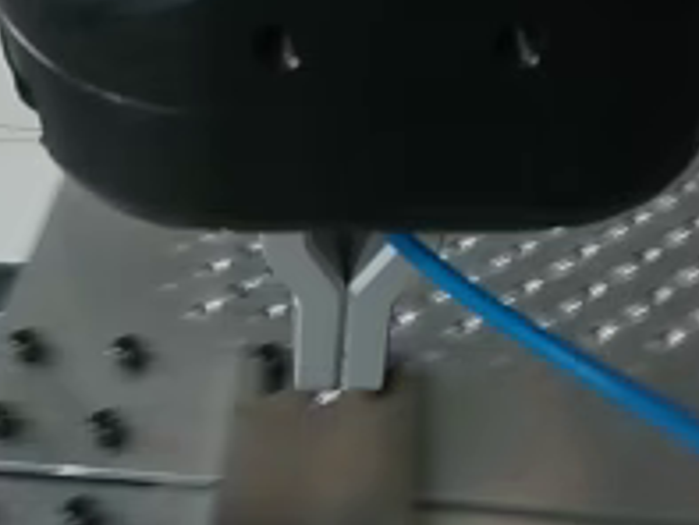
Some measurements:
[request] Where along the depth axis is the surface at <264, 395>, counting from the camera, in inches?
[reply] 11.6 inches
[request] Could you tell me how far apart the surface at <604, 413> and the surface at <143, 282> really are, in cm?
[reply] 14.4 centimetres
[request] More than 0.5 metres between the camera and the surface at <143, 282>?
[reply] no
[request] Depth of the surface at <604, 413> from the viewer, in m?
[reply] 0.305 metres
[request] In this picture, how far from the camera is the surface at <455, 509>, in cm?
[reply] 27.4 centimetres
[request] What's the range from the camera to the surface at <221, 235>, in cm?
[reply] 35.8 centimetres
